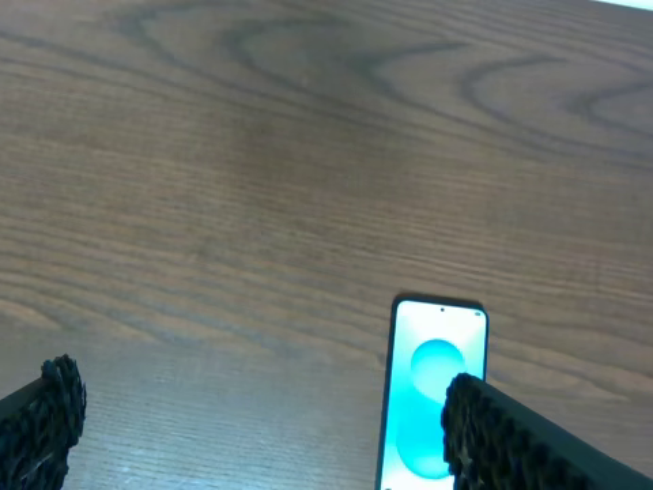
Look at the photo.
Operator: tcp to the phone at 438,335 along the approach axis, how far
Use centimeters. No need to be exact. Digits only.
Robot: 21
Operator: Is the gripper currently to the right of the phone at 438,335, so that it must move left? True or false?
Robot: False.
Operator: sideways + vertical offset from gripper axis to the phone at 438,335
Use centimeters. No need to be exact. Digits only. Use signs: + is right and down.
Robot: [14, 14]
